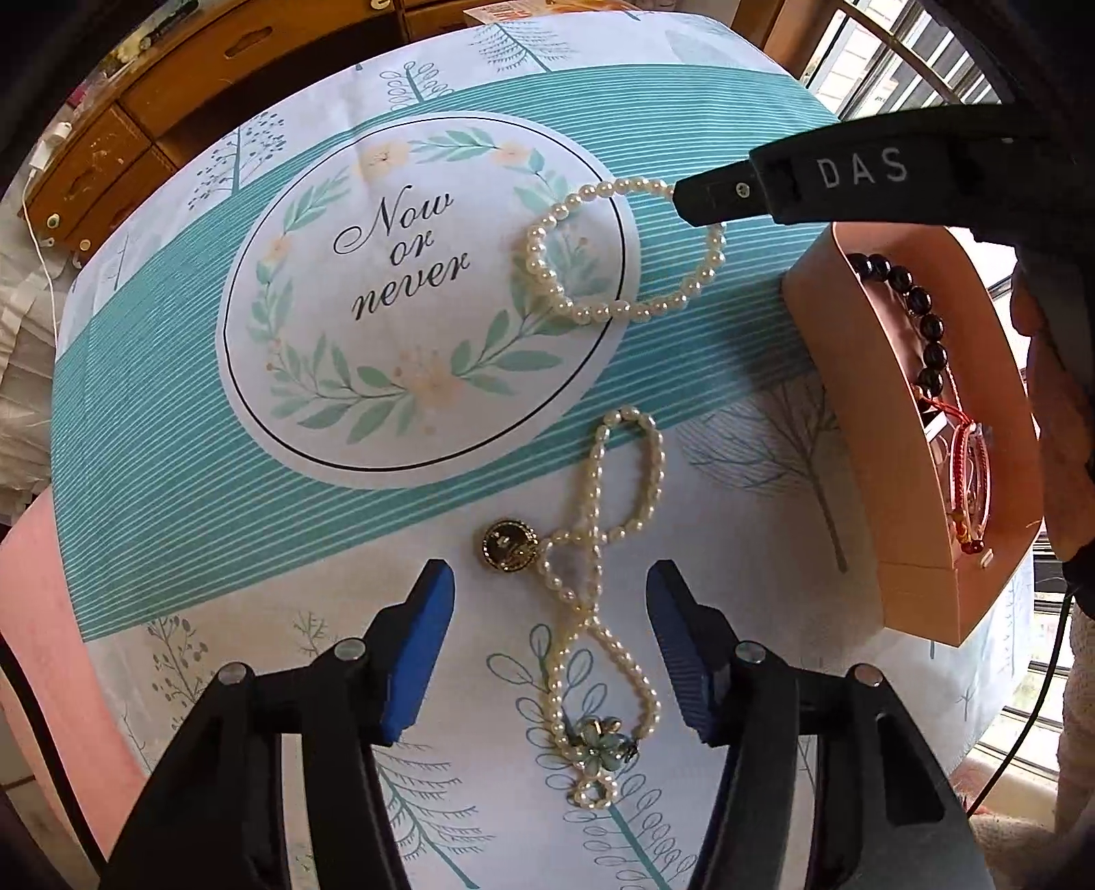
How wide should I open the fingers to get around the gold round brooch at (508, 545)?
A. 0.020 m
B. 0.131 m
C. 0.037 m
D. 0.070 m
A
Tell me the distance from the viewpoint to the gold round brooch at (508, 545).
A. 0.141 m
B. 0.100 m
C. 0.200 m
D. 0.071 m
A
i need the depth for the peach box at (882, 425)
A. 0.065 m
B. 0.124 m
B
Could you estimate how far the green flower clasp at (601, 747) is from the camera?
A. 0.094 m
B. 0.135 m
B
